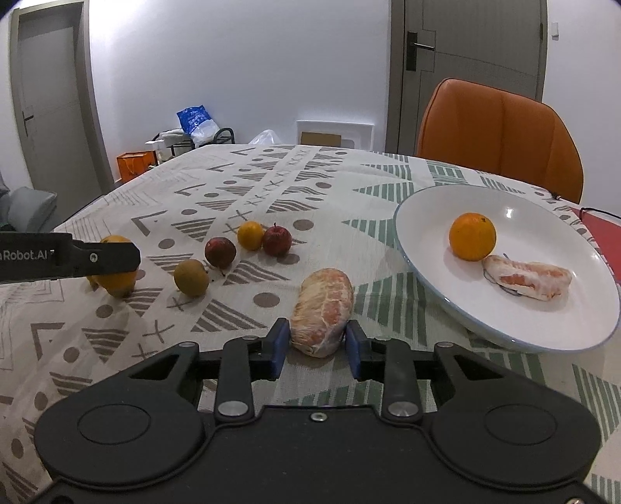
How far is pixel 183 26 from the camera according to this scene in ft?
4.533

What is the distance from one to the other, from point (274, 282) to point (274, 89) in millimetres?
1724

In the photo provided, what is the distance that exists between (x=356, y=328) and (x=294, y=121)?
176.5 cm

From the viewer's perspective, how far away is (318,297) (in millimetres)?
147

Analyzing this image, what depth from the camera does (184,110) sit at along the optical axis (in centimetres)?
158.7

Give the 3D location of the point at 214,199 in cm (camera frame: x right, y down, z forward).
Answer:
(-12.2, -6.6, 31.8)

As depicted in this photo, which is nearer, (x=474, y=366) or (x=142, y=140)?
(x=474, y=366)

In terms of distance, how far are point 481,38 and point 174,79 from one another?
2.044m

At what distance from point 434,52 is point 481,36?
30.8 cm

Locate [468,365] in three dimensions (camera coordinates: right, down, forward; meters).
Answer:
(0.045, 0.033, 0.075)

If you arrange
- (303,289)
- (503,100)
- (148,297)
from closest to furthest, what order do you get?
1. (303,289)
2. (148,297)
3. (503,100)

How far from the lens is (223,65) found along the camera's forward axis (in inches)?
60.32

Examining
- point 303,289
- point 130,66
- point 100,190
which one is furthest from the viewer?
point 100,190

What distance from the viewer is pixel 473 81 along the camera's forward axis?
1.196m

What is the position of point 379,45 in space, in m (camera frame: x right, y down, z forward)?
(0.331, -1.150, 1.247)

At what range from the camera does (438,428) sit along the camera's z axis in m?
0.047

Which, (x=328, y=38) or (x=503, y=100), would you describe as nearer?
(x=503, y=100)

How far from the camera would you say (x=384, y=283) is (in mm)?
209

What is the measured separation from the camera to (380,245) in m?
0.244

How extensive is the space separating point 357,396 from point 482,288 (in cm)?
13.0

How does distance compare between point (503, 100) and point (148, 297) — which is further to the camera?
point (503, 100)

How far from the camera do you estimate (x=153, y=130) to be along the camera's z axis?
1954mm

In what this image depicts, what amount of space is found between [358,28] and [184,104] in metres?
1.335
